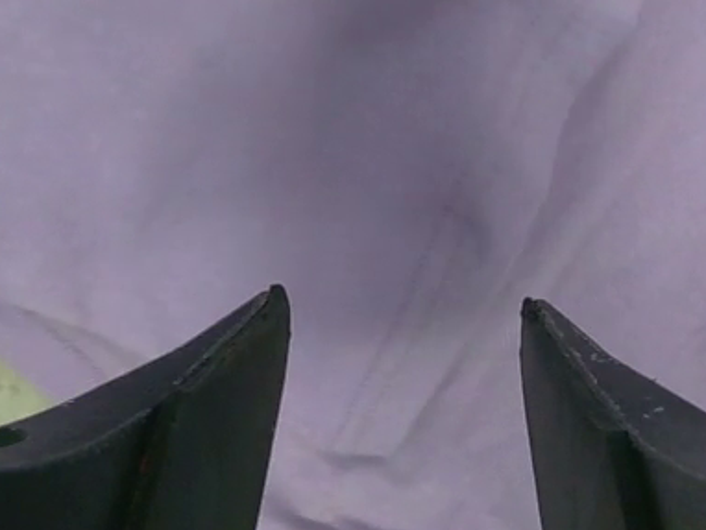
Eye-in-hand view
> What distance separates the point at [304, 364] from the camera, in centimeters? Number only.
20.8
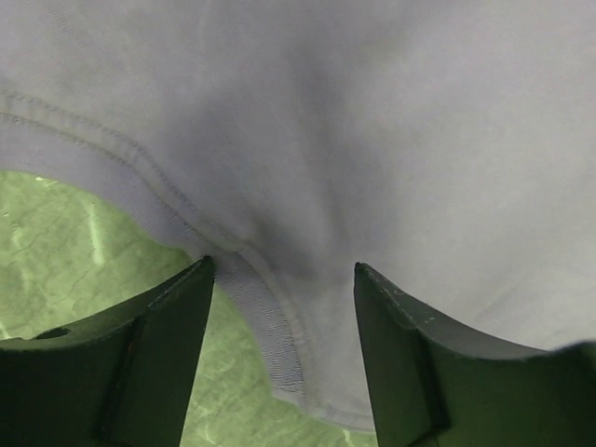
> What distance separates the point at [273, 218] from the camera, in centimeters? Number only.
15.3
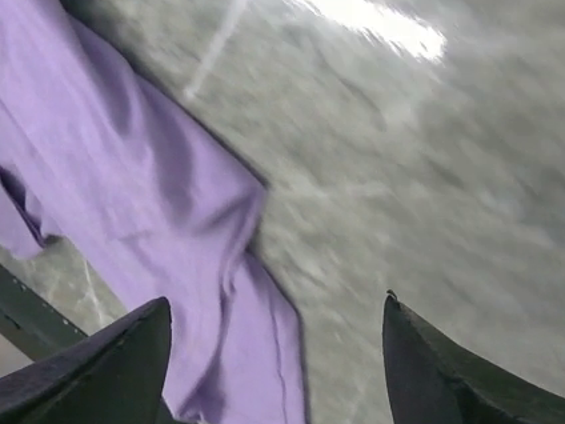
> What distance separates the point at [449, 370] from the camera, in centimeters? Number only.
9.1
